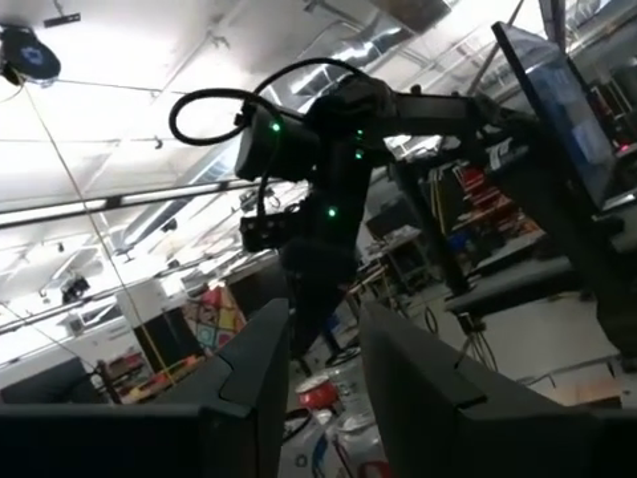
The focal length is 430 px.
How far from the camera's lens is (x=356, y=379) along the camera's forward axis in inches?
18.98

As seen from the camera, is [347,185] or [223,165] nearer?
[347,185]

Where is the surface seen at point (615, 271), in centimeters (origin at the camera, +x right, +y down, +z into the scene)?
(36.1, 4.0, 54.9)

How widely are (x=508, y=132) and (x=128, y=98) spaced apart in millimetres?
3280

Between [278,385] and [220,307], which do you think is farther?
[220,307]

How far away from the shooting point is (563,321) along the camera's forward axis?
123.36 inches

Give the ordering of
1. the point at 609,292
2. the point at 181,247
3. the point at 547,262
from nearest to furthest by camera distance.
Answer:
the point at 609,292
the point at 547,262
the point at 181,247

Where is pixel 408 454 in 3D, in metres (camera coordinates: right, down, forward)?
(0.016, 0.038, 0.076)

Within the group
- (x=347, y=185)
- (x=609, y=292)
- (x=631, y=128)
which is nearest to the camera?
(x=347, y=185)

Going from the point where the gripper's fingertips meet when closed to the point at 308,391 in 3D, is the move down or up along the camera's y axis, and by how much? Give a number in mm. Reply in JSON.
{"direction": "down", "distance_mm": 157}

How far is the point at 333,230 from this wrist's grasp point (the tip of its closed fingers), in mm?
287

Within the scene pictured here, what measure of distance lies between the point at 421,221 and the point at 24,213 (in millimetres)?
2721

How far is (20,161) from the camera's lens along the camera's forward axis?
3.021 m

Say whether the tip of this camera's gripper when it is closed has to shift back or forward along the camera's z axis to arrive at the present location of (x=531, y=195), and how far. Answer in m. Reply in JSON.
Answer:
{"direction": "forward", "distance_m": 0.443}

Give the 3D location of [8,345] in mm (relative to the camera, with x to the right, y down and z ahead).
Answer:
(-3249, 1121, 4217)

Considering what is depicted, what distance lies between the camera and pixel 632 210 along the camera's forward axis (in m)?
1.072

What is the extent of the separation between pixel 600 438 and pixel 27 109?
3.393 metres

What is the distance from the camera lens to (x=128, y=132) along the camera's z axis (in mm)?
3488

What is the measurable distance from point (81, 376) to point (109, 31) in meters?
2.398

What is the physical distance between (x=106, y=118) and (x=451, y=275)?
306.1 centimetres

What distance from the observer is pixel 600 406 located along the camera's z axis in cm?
64.5

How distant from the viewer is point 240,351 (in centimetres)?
7.4

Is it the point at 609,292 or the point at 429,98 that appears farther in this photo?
the point at 609,292

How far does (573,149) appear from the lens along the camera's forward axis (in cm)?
91.2

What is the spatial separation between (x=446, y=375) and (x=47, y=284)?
18.032ft

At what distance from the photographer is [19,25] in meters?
2.183

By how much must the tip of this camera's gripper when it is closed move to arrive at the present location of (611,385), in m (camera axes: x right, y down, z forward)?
(0.447, 0.206, 0.578)
